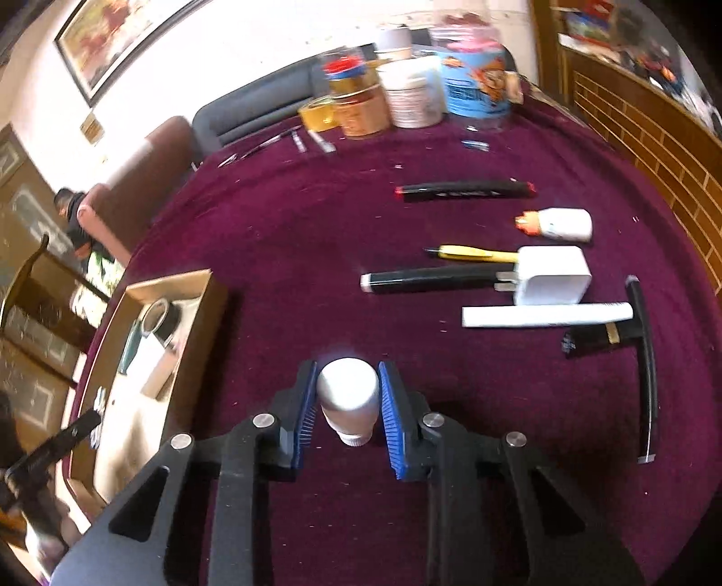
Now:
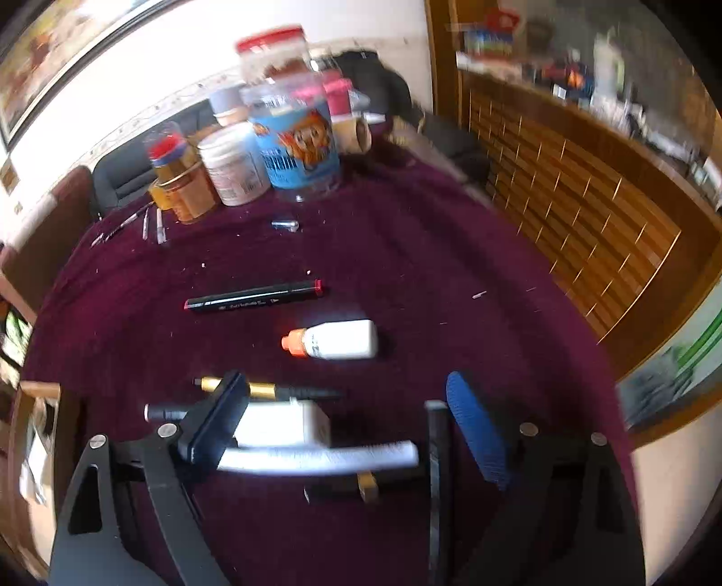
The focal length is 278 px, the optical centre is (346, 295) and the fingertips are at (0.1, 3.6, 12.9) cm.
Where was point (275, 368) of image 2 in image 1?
[508, 243]
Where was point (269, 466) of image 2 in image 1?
[530, 319]
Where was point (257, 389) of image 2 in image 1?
[503, 256]
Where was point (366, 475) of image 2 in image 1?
[611, 324]
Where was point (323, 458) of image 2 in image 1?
[576, 311]
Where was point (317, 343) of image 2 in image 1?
[552, 221]
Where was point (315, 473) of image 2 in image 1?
[569, 324]
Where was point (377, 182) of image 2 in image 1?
[544, 128]
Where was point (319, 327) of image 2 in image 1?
[550, 210]
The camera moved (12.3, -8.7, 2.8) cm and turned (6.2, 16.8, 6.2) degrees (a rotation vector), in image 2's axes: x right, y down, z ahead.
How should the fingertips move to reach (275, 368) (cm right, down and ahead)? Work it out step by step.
In image 1: (508, 243)
Lens distortion: too large to triangulate
Depth by eye ≈ 20.8 cm
Right of the camera ≈ -5.6 cm
Down from the camera ≈ 5.7 cm
Offset = (right, down, depth) - fingertips = (-5.6, 5.7, 20.8) - (0.1, 3.6, 12.9) = (-5.7, 2.1, 7.9) cm
Is that point where the fingertips would close? no
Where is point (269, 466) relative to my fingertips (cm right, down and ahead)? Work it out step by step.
In image 1: (530, 319)
Lens distortion: too large to triangulate
Depth by eye ≈ 14.9 cm
Right of the camera ≈ -5.0 cm
Down from the camera ≈ 11.0 cm
Offset = (right, down, depth) - fingertips = (-5.0, 11.0, 14.9) - (0.1, 3.6, 12.9) = (-5.1, 7.4, 2.0) cm
Is that point where the fingertips would close? no
